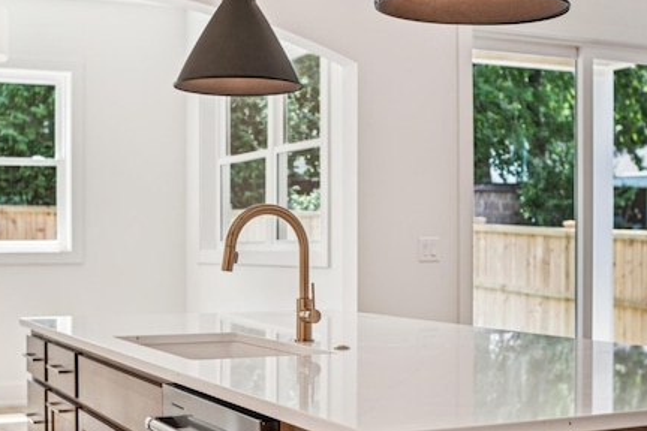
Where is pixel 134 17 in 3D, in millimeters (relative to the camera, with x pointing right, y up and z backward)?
(-1357, 1421, -7717)

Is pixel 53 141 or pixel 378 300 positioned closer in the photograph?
pixel 378 300

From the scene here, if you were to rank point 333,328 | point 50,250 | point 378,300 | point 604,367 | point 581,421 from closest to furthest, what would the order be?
point 581,421
point 604,367
point 333,328
point 378,300
point 50,250

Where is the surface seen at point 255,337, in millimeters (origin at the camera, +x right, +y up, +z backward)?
(-192, -343, -3003)

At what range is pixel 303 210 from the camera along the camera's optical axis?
5944 mm

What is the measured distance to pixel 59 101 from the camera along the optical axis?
7616 mm

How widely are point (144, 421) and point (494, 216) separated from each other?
10.3 feet

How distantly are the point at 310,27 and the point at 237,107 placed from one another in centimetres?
229

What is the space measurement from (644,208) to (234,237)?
3408 mm

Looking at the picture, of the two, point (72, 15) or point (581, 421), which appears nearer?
point (581, 421)

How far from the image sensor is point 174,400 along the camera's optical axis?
87.5 inches

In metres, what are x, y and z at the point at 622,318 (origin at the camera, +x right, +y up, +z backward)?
(1.55, -0.53, -5.57)

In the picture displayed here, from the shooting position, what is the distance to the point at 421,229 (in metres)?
4.98

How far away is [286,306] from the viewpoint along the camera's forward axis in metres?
6.18

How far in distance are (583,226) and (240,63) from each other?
2.99 m

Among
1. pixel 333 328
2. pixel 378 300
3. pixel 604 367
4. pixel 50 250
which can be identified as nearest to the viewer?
pixel 604 367

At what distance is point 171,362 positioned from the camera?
7.58ft

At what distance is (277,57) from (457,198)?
224 centimetres

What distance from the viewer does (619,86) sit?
556 cm

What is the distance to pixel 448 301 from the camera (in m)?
5.03

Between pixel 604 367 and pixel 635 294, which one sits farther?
pixel 635 294

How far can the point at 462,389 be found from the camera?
1.88m

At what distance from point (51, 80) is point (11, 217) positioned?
39.7 inches
